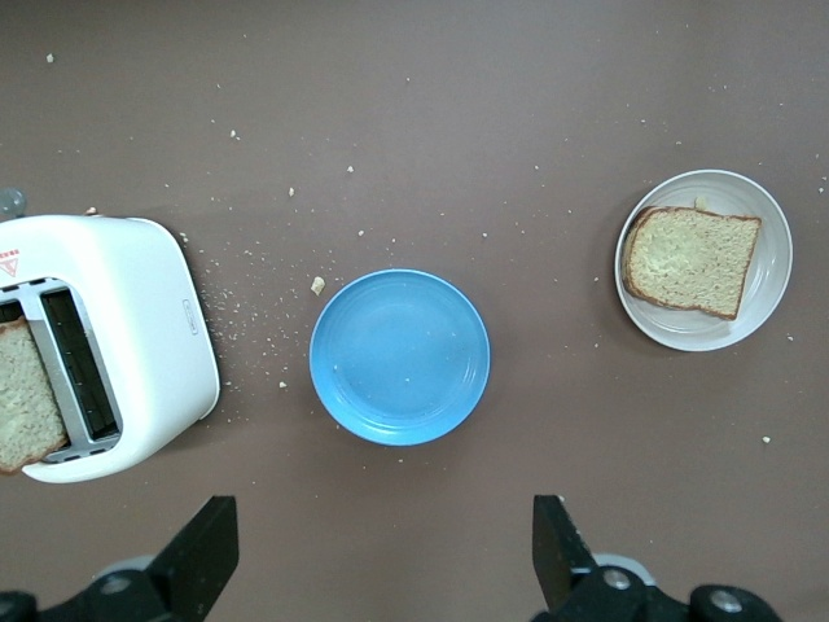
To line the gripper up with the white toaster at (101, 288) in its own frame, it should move 24.4 cm to the left and 6.4 cm up.
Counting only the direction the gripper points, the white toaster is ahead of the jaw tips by 24.0 cm.
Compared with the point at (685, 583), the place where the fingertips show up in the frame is higher.
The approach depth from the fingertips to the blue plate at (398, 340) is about 40.2 cm.
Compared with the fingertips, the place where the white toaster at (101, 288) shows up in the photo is higher.
